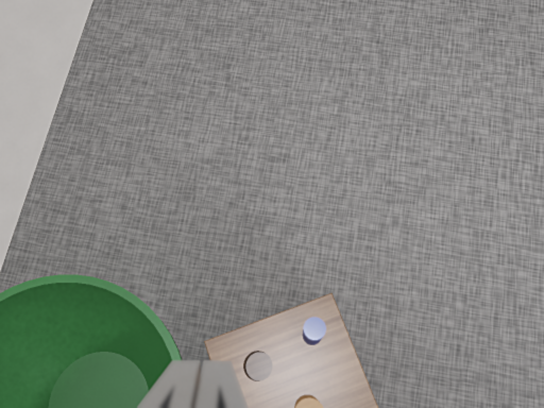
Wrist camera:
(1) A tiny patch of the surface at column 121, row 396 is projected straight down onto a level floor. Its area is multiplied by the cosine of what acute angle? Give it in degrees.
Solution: 0
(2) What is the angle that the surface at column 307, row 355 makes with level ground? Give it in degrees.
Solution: 0
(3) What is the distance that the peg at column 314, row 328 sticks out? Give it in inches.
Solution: 1.5
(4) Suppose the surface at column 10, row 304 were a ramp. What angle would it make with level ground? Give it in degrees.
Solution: 81
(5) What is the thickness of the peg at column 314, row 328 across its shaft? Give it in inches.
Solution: 0.4
